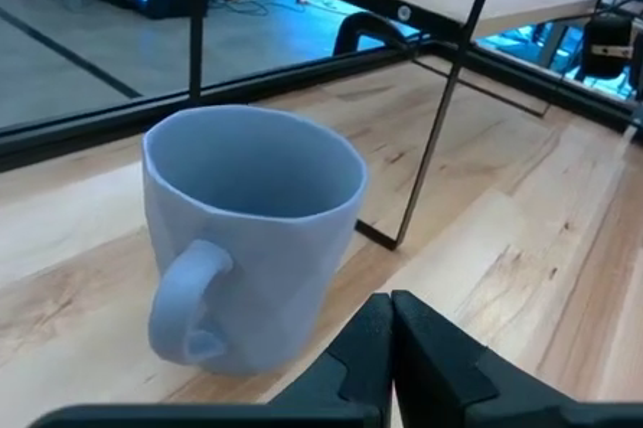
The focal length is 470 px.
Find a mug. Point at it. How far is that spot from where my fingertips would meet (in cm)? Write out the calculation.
Where the fingertips would meet: pixel (387, 313), depth ≈ 11.0 cm
Mug: pixel (255, 175), depth ≈ 22.4 cm
Ahead = object depth − fingertip depth = 22.4 − 11.0 = 11.4 cm
Right of the fingertips ≈ -5.3 cm
Down from the fingertips ≈ -4.6 cm
Total distance = √(ahead² + right² + down²) = √(11.4² + (-5.3)² + (-4.6)²) = 13.4 cm
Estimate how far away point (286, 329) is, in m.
0.200
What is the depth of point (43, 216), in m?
0.271
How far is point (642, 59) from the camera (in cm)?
43.7
